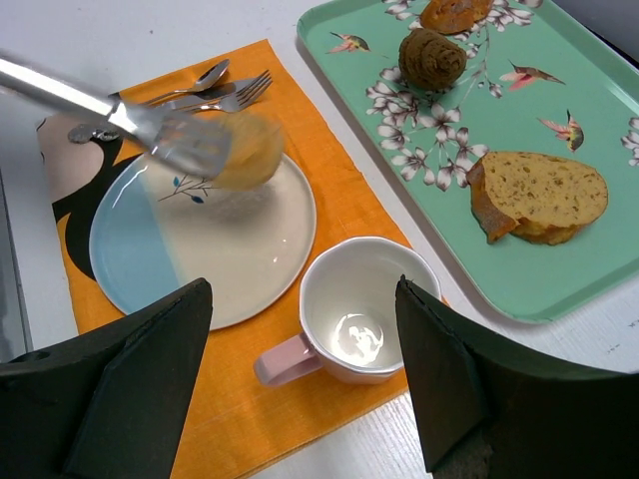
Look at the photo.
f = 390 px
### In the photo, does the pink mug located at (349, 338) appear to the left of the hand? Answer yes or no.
No

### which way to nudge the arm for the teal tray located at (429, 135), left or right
right

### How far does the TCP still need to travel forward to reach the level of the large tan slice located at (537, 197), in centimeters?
17

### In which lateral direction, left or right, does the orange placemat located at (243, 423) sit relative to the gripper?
left

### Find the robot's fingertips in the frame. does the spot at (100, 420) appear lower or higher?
Lower

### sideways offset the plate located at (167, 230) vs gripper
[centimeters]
left 14

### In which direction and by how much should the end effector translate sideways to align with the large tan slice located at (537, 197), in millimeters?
right 202

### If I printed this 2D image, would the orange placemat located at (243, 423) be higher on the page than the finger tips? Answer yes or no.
No

